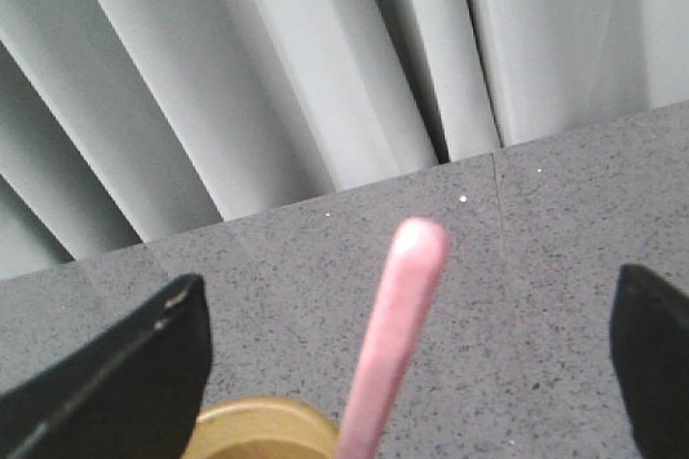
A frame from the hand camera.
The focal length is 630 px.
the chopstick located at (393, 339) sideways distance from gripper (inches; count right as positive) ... -0.2
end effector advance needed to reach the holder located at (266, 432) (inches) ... 1.6
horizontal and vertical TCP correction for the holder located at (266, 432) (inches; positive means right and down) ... (-1.7, 2.6)
